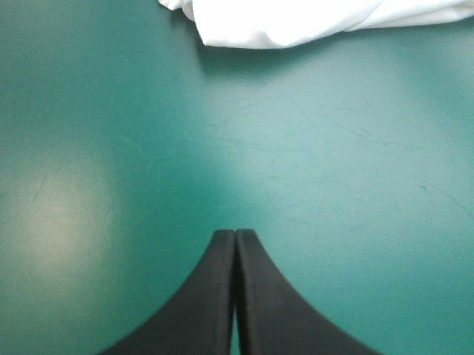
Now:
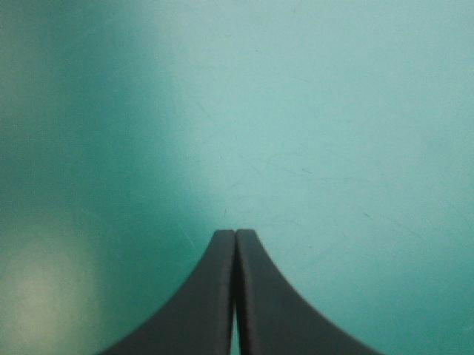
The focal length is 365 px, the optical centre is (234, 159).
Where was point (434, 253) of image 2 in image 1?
out of view
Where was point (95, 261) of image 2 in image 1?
[134, 193]
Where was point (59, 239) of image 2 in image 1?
[100, 165]
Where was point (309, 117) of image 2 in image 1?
[378, 72]
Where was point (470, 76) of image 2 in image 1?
out of view
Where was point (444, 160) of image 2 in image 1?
out of view
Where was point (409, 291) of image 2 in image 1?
[454, 271]
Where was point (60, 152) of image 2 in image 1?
[107, 75]
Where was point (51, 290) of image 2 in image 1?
[88, 215]
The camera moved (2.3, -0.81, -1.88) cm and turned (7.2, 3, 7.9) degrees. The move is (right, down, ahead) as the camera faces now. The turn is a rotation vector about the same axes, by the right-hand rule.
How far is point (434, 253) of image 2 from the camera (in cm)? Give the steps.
Same point in image 1: out of view, so can't triangulate
Estimated depth ≈ 29.5 cm
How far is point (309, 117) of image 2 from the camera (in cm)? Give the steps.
Same point in image 1: (378, 72)
Lens distortion: small
Without the rotation = (378, 72) rotated by (-7.2, -3, -7.9) degrees = (344, 104)
Shift in x = 344 - 309 = 35 px
Pixels from centre = 344 - 234 = 110 px
Depth = (focal length * move right - pixels from centre * move ahead) / shift = (365 * 2.3 - 110 * (-1.88)) / 35 = (839.5 - (-206.8)) / 35 = 1046.3 / 35 = 29.9 cm
